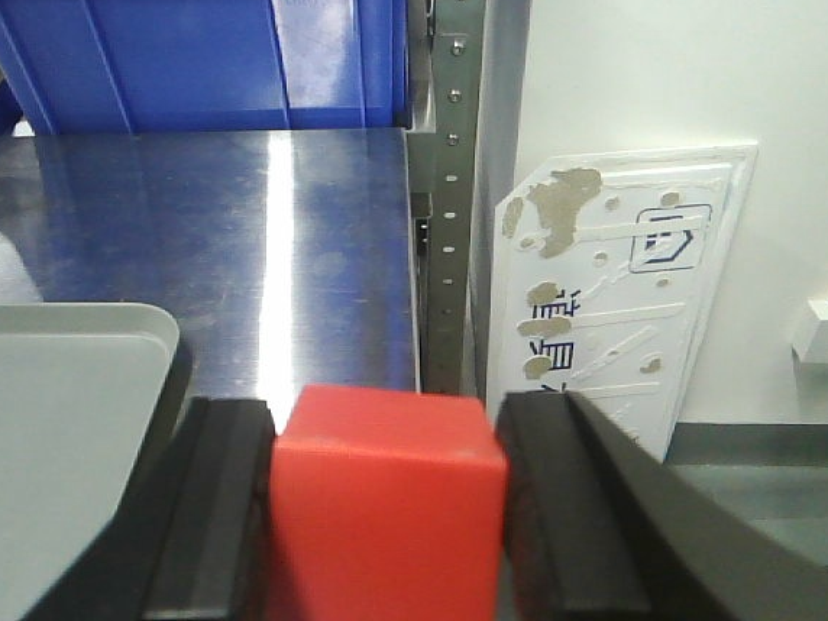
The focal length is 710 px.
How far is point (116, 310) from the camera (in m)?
0.402
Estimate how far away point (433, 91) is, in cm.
66.9
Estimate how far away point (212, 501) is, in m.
0.085
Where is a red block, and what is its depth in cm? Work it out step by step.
Pixel: (385, 484)
Edge pixels: (270, 501), (503, 509)
Apparent size = sqrt((503 - 270)^2 + (509 - 501)^2) = 233 px
Physical size ≈ 3.1 cm
Depth = focal length * physical size / apparent size = 710 * 3.1 / 233 = 9.4 cm
